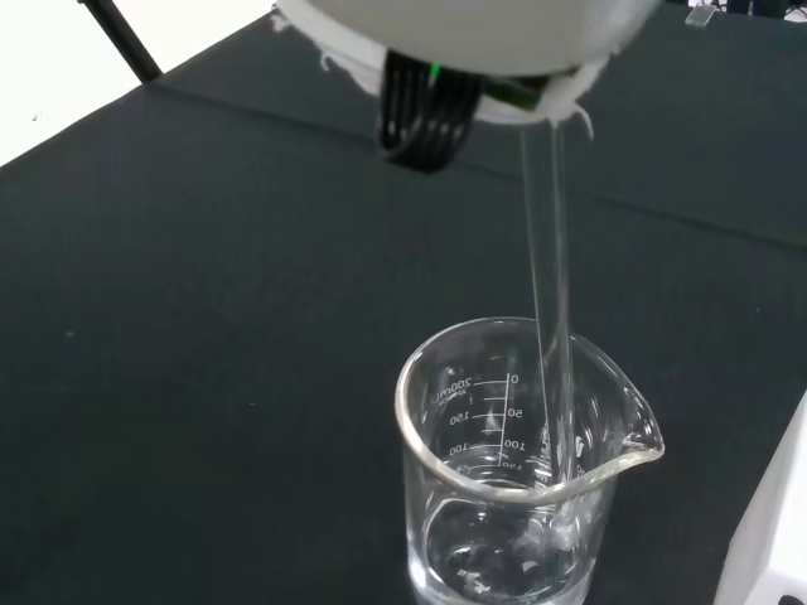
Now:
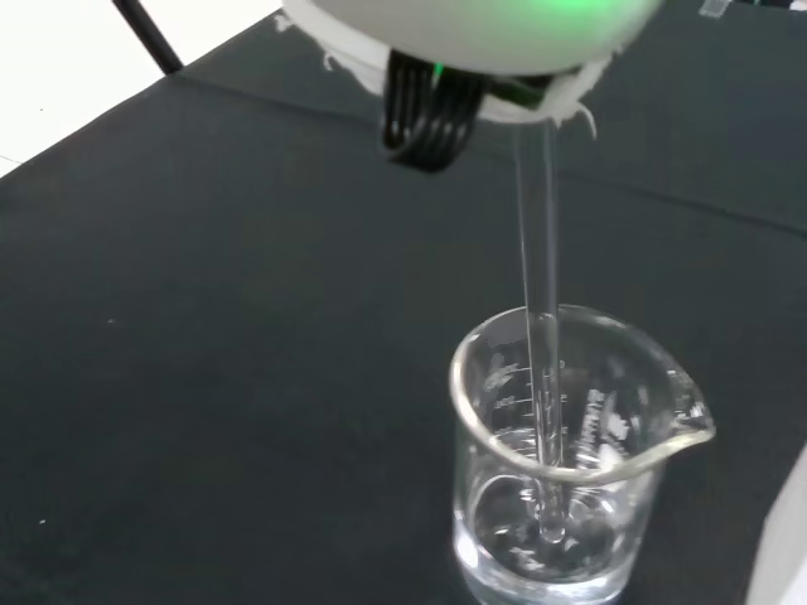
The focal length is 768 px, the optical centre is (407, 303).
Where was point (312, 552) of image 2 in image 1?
[263, 572]
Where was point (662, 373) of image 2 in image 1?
[619, 391]
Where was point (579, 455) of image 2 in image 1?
[536, 471]
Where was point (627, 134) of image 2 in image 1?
[604, 144]
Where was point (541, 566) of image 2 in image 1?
[488, 589]
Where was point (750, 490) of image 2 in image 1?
[716, 509]
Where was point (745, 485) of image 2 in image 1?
[711, 504]
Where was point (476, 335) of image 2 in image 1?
[421, 352]
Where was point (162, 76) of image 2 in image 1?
[138, 84]
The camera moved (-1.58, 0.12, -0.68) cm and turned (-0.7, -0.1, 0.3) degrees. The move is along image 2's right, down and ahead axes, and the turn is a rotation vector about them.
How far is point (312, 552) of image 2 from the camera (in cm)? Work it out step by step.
Match in image 1: (263, 572)
Lens distortion: small
Corrected for the turn = (263, 572) rotated by (0.7, 0.1, -0.3) degrees = (266, 562)
Disparity in x = 266 - 312 = -46 px
Pixels from centre = 266 - 407 = -141 px
Depth = (focal length · move right - pixels from centre · move ahead) / disparity = (768 · (-1.58) - (-141) · (-0.68)) / (-46) = (-1213.44 - 95.88) / (-46) = -1309.32 / (-46) = 28.5 cm
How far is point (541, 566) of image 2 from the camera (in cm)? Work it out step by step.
Match in image 1: (488, 589)
Lens distortion: small
Corrected for the turn = (488, 589) rotated by (0.7, 0.1, -0.3) degrees = (490, 578)
Disparity in x = 490 - 541 = -51 px
Pixels from centre = 490 - 407 = 83 px
Depth = (focal length · move right - pixels from centre · move ahead) / disparity = (768 · (-1.58) - 83 · (-0.68)) / (-51) = (-1213.44 - (-56.44)) / (-51) = -1157 / (-51) = 22.7 cm
